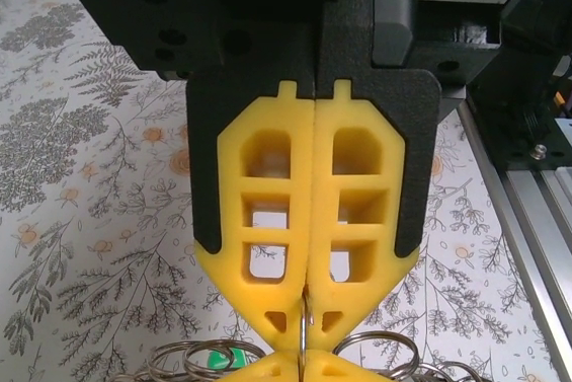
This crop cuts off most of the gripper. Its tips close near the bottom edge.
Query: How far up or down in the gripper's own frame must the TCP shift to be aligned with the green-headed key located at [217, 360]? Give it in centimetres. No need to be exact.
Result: 11 cm down.
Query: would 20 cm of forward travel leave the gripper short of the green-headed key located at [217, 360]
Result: No.
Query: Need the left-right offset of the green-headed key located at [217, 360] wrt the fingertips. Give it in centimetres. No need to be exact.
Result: 5 cm to the left.
